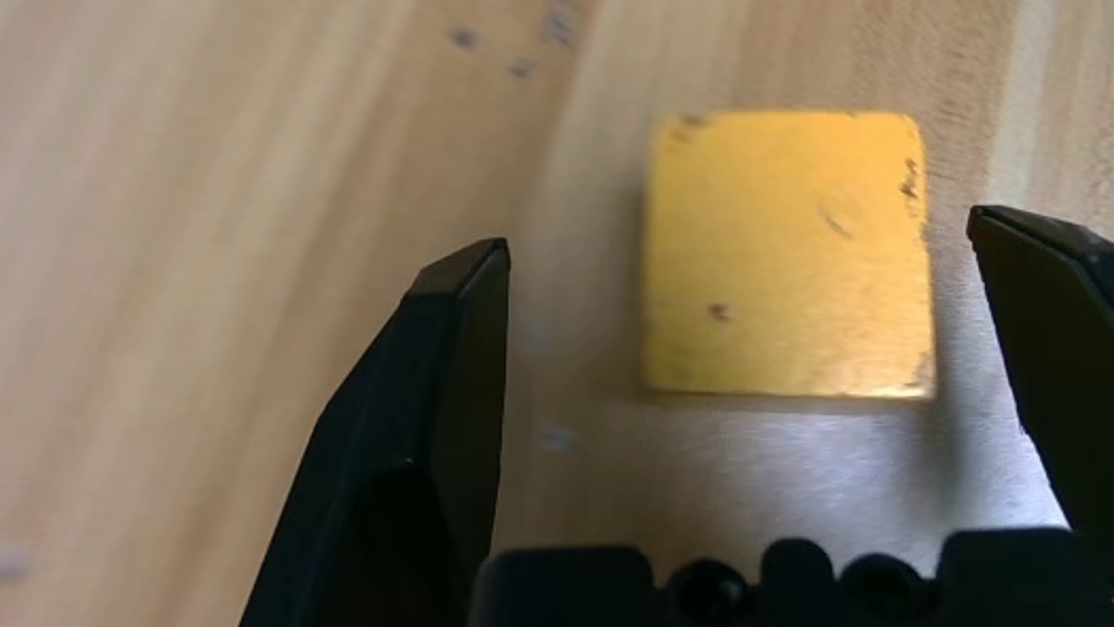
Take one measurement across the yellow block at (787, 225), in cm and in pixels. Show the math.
Actual size ≈ 4.1 cm
Edges: (787, 111), (787, 397)
Apparent size = 397 − 111 = 286 px
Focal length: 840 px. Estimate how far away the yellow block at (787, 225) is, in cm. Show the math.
Distance = focal length × actual size / apparent size = 840 × 4.1 / 286 = 12.0 cm
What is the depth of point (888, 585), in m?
0.061
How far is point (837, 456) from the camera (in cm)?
14.4
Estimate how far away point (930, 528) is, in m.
0.140
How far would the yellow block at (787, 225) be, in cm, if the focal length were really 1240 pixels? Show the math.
Distance = focal length × actual size / apparent size = 1240 × 4.1 / 286 = 17.8 cm
